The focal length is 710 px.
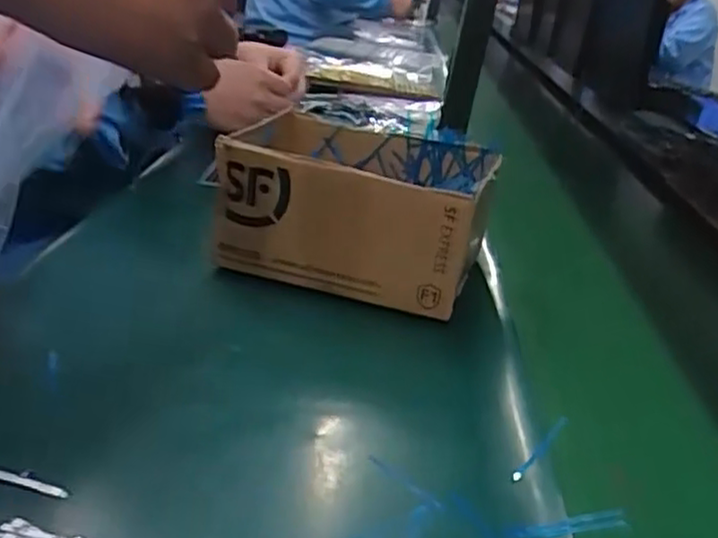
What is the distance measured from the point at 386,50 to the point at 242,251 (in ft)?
5.444

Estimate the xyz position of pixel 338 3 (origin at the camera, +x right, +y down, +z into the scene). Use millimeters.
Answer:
(-75, -1007, 2686)

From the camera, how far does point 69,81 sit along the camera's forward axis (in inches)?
16.25

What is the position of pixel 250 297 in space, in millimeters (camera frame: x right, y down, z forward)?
(-82, 22, 557)

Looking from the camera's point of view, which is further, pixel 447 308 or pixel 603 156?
pixel 603 156

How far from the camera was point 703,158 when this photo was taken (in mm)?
1025

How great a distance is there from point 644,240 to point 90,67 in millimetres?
876

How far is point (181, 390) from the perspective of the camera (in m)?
0.441

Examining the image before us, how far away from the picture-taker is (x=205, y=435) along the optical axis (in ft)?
1.320

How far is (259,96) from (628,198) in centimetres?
65.1

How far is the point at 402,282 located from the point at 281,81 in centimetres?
41.5

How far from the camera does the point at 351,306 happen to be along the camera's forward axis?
54.8 cm

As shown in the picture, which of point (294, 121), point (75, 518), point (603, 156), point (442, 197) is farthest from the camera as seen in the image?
point (603, 156)

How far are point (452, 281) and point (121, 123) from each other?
1.332 feet

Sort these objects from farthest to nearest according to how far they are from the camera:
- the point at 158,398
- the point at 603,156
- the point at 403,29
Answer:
the point at 403,29, the point at 603,156, the point at 158,398

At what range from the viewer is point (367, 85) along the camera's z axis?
4.221 ft

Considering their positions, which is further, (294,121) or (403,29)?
(403,29)

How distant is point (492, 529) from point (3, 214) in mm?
386

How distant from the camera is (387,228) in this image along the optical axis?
516 millimetres

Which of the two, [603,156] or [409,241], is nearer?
[409,241]

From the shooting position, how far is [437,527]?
1.142 ft

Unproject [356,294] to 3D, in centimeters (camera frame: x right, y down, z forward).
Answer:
(-0.1, 1.9, 54.8)

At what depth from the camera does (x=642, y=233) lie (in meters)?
1.070
